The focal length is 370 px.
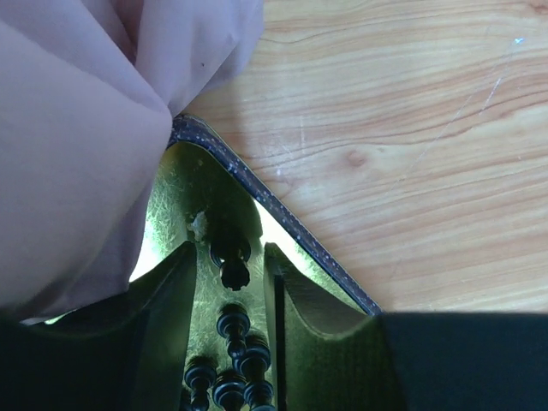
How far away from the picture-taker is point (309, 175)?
16.2 cm

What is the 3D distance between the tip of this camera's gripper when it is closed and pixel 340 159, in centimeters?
6.2

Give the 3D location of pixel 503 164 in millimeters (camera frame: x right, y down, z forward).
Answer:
(106, -19, 179)

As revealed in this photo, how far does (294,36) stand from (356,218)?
0.273 feet

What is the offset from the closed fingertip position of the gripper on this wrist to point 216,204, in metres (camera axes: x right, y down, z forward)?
(-0.006, -0.019, 0.004)

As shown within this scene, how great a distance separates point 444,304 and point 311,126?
0.121 m

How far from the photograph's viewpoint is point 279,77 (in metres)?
0.147

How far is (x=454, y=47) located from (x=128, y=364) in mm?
166

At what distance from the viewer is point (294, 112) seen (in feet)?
0.500

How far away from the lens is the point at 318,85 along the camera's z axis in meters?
0.151

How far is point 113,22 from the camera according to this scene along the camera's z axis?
12.3 centimetres

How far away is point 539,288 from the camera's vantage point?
0.208m

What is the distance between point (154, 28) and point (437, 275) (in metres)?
0.171

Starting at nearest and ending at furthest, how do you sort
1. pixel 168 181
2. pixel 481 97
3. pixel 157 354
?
pixel 157 354 → pixel 168 181 → pixel 481 97

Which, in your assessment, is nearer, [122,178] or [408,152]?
[122,178]

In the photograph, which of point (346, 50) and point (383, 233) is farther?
point (383, 233)

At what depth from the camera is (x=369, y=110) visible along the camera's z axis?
158 millimetres

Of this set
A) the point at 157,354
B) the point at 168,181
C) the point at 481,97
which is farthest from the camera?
the point at 481,97

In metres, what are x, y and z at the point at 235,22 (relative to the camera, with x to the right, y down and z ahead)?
(-0.014, -0.066, 0.132)

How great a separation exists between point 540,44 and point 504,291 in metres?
0.121

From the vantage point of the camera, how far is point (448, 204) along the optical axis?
0.591ft

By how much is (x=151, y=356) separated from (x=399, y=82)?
14.0cm

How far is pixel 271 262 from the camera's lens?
4.77 inches

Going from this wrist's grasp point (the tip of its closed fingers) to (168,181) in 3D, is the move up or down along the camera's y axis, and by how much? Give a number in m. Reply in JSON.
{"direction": "up", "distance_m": 0.028}

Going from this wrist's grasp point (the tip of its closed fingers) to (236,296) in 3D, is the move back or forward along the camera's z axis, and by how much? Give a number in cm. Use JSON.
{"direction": "forward", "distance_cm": 2.2}

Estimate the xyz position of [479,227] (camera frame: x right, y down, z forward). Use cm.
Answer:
(10.0, 1.1, 18.8)

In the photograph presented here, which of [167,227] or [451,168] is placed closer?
[167,227]
